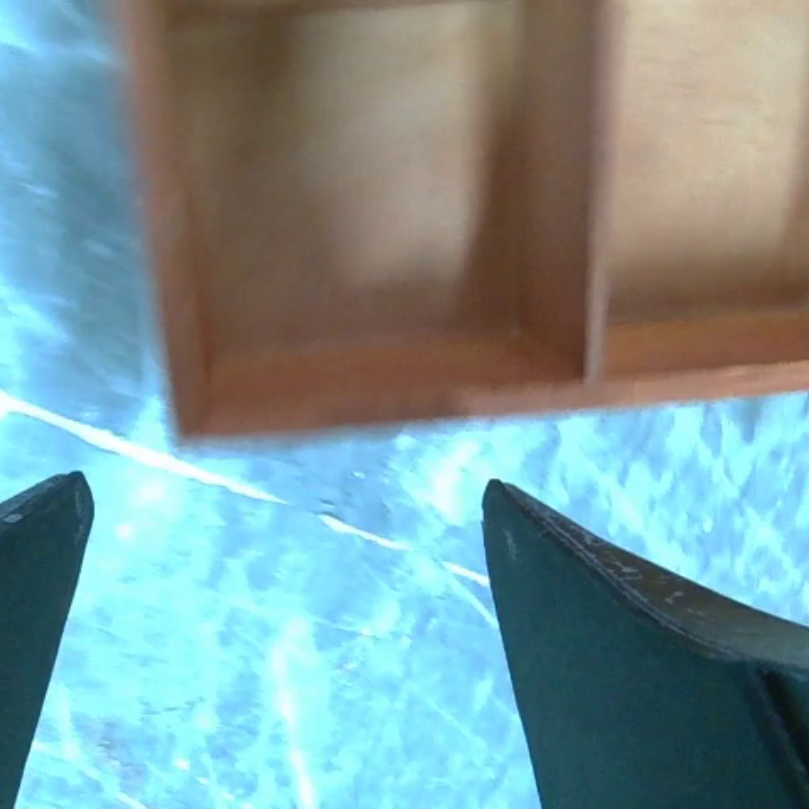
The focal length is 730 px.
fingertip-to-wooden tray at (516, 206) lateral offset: right by 0.058 meters
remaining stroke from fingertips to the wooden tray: 0.078 meters
